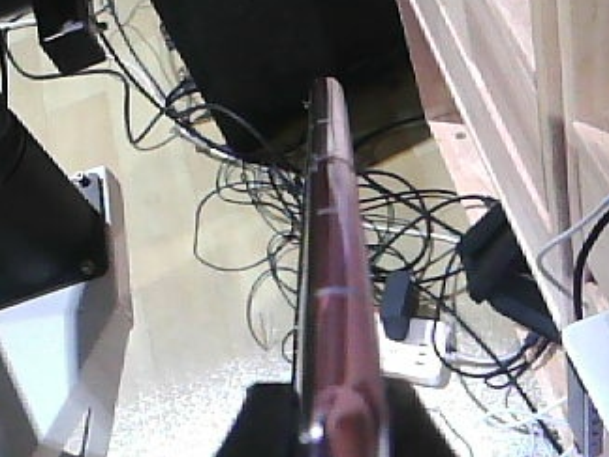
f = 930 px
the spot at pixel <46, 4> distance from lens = 37 centimeters
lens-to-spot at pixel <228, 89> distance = 152 centimeters
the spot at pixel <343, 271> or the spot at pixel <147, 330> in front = The spot at pixel <343, 271>
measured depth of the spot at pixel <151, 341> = 142 centimeters
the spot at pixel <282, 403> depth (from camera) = 11 centimeters
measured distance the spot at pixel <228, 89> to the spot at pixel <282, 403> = 144 centimeters
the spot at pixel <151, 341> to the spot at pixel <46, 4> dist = 109 centimeters
